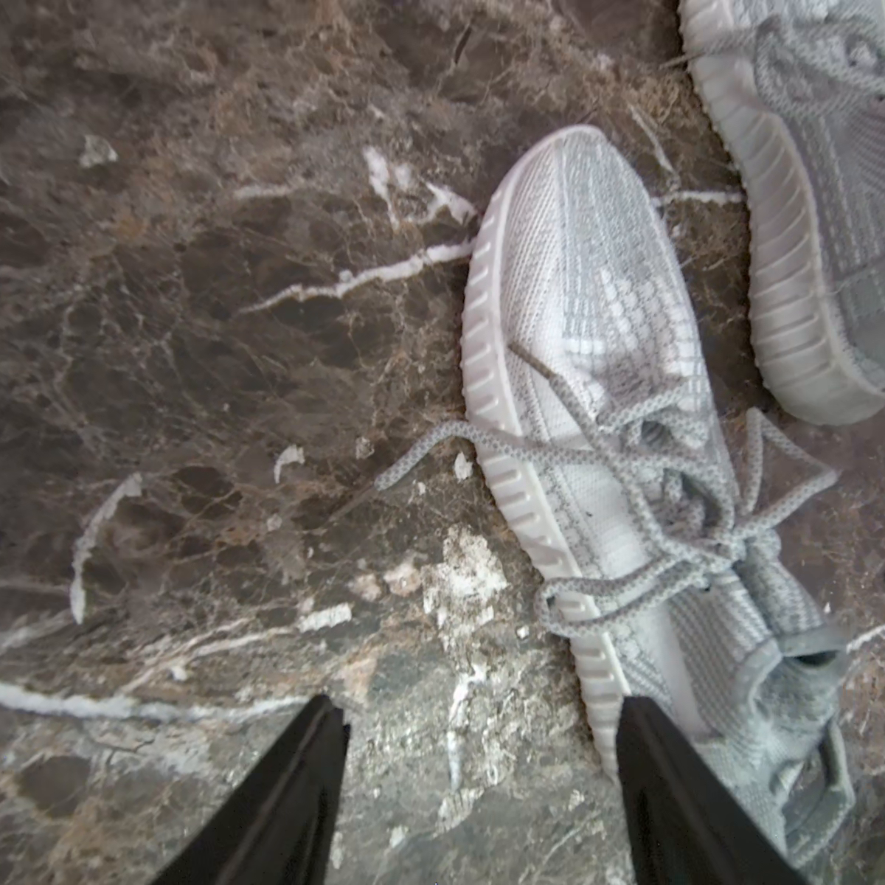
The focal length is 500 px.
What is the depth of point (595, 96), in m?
0.213
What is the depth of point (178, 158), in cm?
15.4
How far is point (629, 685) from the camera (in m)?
0.171
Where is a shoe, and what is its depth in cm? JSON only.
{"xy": [830, 118], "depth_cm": 19.5}
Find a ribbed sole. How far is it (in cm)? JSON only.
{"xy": [804, 358], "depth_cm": 21.6}
